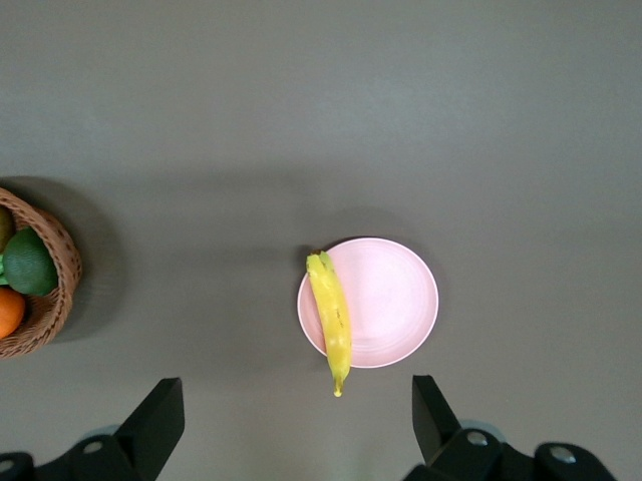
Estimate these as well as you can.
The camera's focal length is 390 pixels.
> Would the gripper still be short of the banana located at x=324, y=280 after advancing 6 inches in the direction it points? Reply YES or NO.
YES
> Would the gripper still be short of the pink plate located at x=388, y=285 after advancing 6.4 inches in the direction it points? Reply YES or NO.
YES
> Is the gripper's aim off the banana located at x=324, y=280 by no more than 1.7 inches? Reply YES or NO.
YES
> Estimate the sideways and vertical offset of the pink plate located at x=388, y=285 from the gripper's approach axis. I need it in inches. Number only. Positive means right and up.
(4, -2)
